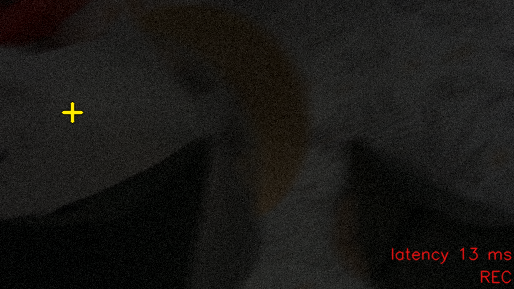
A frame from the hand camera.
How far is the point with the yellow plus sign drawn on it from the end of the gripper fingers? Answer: Something like 80 mm.
